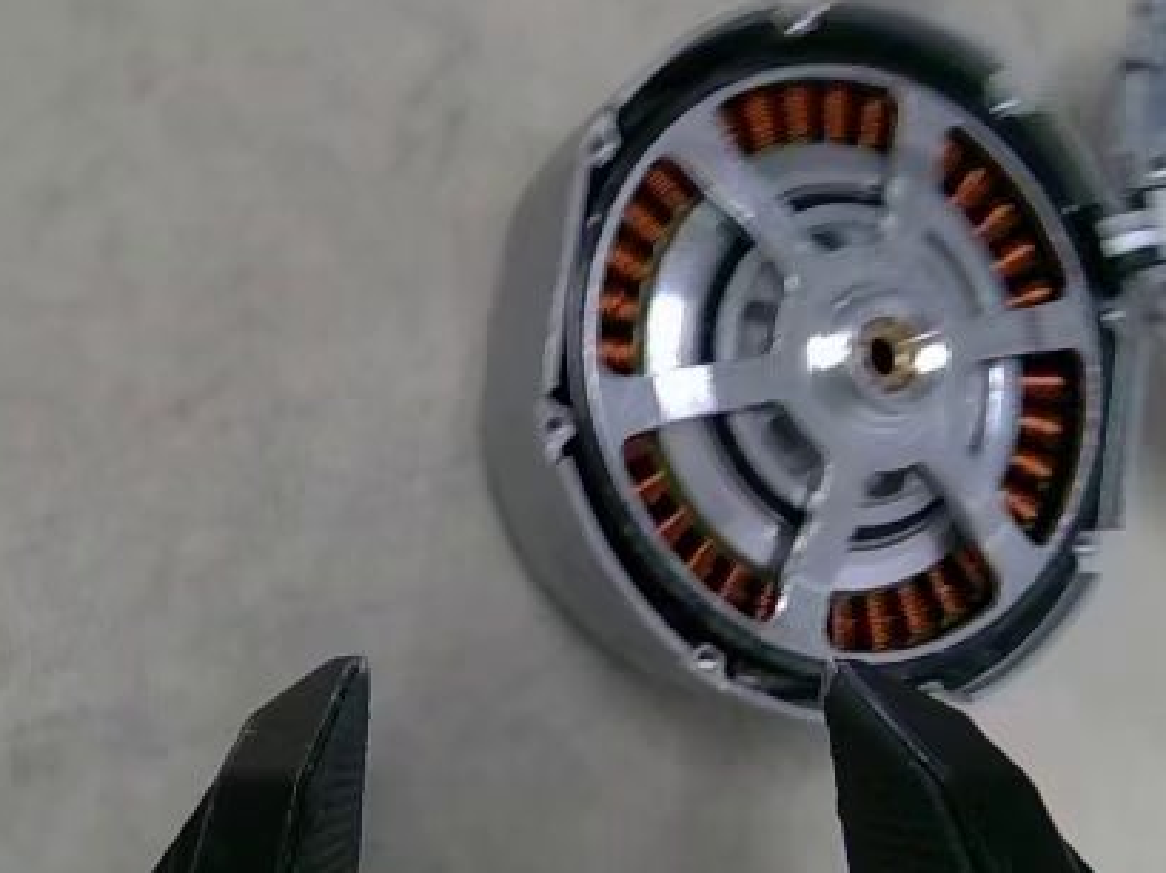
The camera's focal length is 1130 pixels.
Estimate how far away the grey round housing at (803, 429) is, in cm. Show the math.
True span ≈ 8.4 cm
Edges: (773, 706), (851, 8)
Span in pixels = sqrt((851 - 773)^2 + (706 - 8)^2) = 702 px
Distance from the camera = focal length * true span / span in pixels = 1130 * 8.4 / 702 = 13.5 cm
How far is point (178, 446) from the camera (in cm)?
12.0
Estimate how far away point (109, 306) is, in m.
0.119
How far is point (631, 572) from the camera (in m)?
0.124
